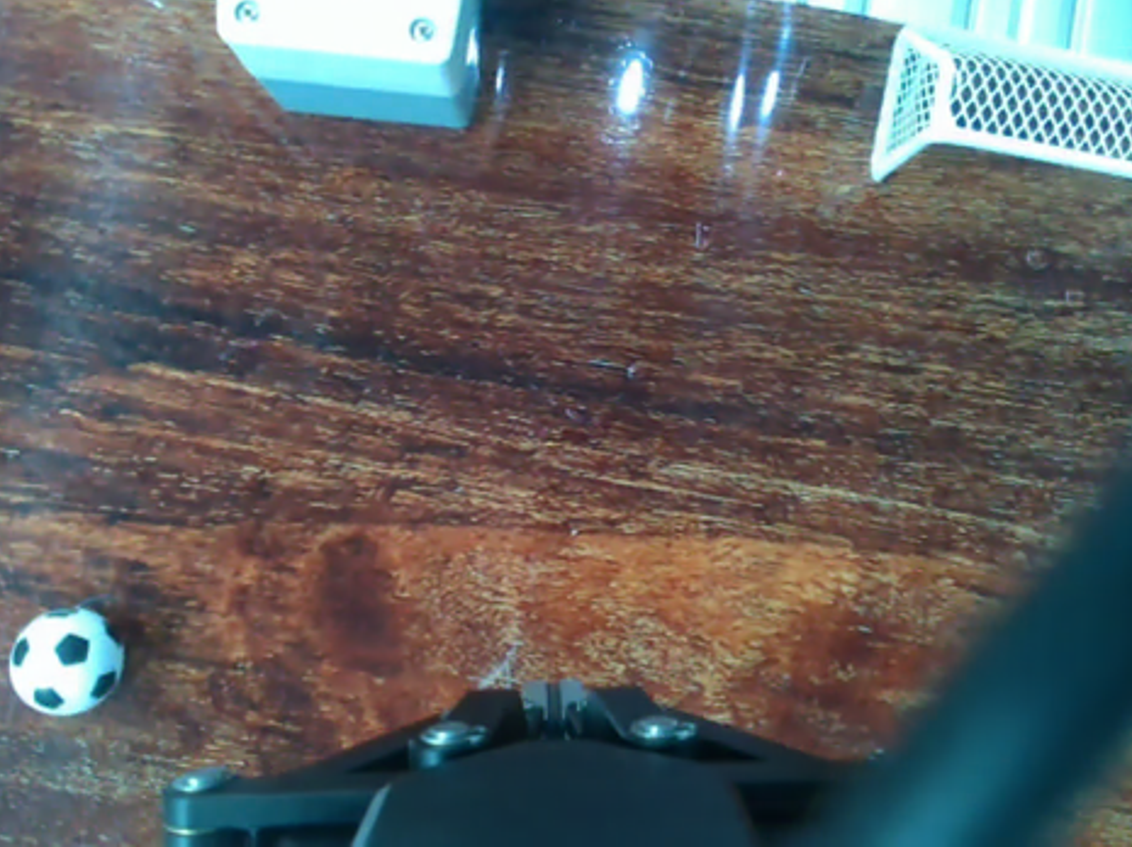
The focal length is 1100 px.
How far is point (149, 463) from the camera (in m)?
0.401
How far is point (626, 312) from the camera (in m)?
0.406
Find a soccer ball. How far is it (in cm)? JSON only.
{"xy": [66, 653], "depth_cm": 36.6}
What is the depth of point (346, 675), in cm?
40.0
